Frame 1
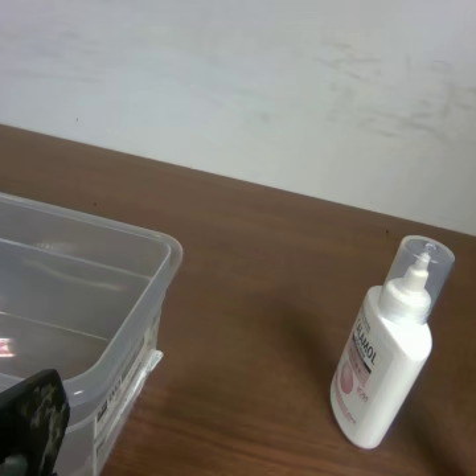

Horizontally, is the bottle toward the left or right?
Right.

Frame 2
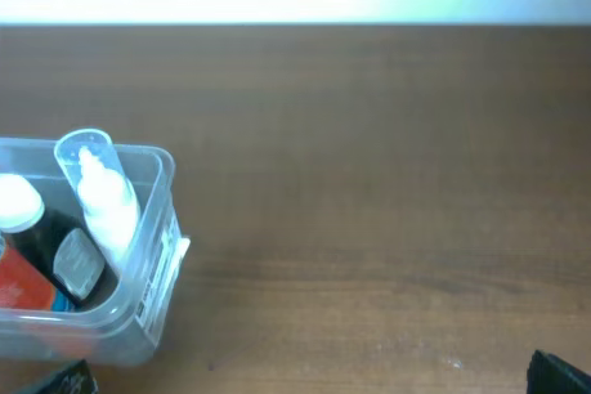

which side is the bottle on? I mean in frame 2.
Left.

